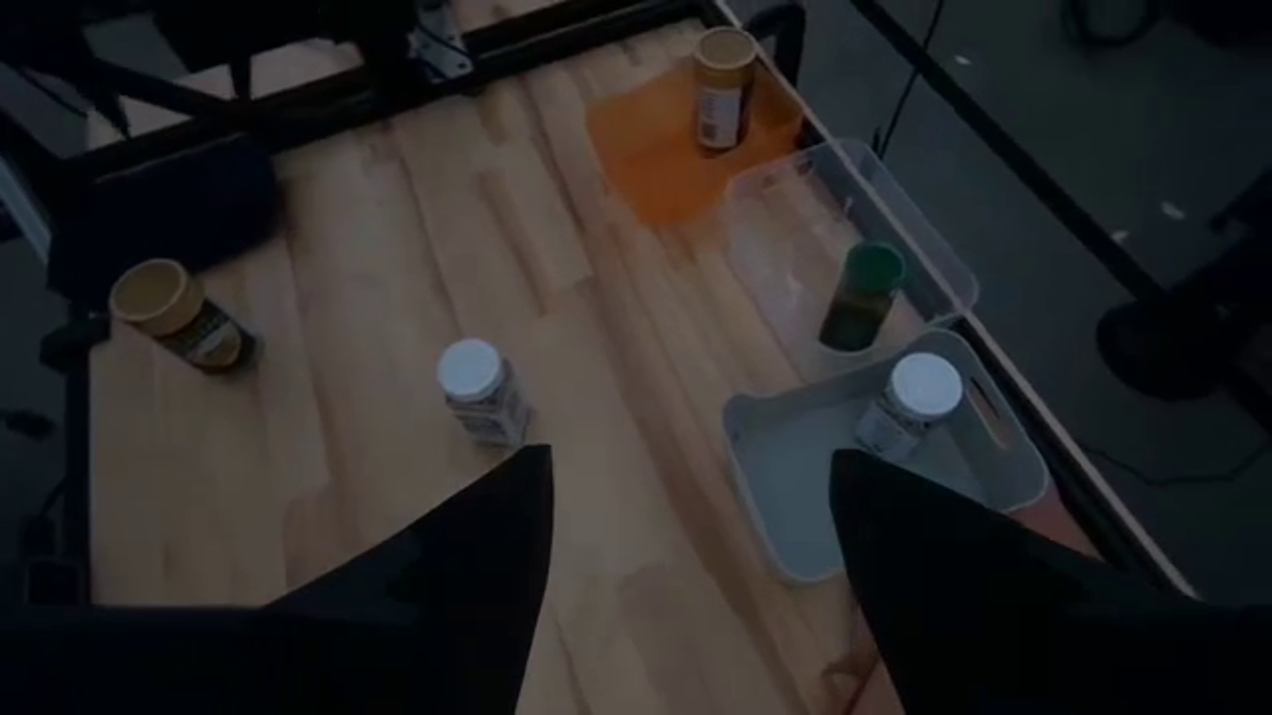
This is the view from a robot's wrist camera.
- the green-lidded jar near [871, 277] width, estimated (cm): 4
